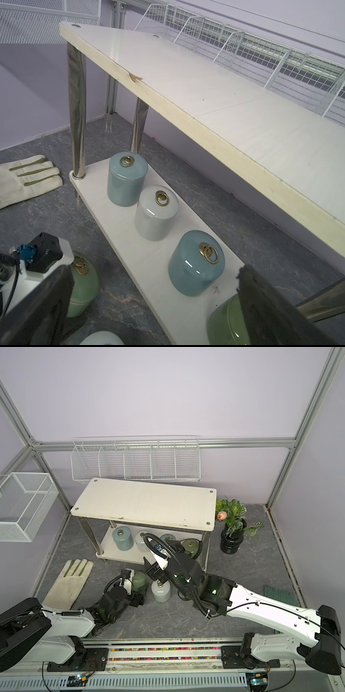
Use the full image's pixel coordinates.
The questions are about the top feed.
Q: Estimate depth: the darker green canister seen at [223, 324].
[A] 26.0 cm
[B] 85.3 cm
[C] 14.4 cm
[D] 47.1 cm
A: [A] 26.0 cm
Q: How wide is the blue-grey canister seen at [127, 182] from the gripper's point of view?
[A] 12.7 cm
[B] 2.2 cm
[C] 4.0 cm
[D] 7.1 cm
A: [D] 7.1 cm
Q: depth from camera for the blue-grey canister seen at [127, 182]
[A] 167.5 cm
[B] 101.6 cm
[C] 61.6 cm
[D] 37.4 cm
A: [D] 37.4 cm
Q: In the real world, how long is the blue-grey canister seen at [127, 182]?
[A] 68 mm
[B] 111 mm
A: [B] 111 mm
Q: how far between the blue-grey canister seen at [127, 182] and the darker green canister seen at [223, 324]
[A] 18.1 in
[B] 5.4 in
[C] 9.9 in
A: [C] 9.9 in
